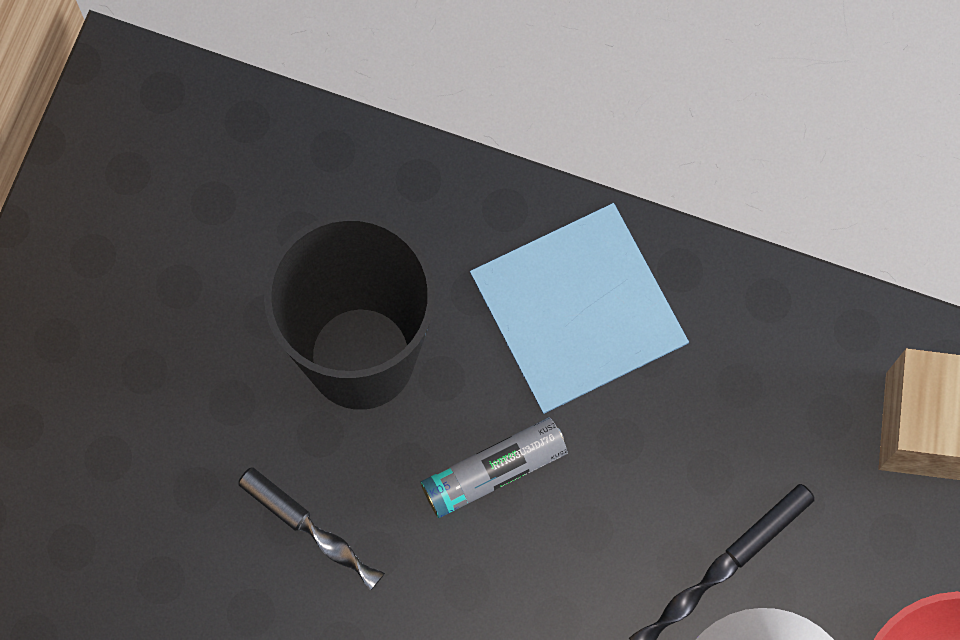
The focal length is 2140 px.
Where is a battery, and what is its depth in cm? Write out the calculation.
Position in the image: (494, 467)
Opposite edges: (428, 500), (561, 433)
Size in pixels = sqrt((561 - 428)^2 + (500 - 433)^2) = 149 px
Physical size ≈ 6.6 cm
Depth = focal length * physical size / size in pixels = 2140 * 6.6 / 149 = 94.8 cm
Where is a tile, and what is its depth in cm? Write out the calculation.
Position in the image: (578, 308)
Opposite edges: (507, 343), (650, 271)
Size in pixels = sqrt((650 - 507)^2 + (343 - 271)^2) = 160 px
Physical size ≈ 7.4 cm
Depth = focal length * physical size / size in pixels = 2140 * 7.4 / 160 = 99.0 cm
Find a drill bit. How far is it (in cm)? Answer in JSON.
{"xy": [732, 559], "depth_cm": 94.7}
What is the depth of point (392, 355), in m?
0.97
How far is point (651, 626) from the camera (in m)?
0.94
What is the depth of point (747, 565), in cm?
95.4
